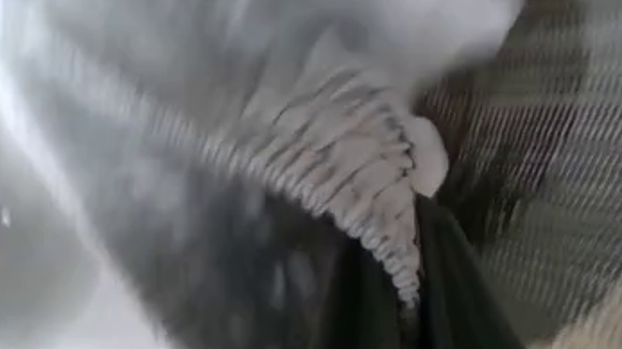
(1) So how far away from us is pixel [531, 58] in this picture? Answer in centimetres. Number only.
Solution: 60.6
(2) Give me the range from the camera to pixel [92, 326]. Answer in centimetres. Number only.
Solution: 55.7
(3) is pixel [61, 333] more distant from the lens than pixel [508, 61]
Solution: no
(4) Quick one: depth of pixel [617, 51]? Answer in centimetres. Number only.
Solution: 54.1
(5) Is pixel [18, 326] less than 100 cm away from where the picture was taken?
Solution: yes
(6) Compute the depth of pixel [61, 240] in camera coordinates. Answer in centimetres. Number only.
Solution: 54.6
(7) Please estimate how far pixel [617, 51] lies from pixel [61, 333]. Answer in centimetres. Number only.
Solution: 58.6
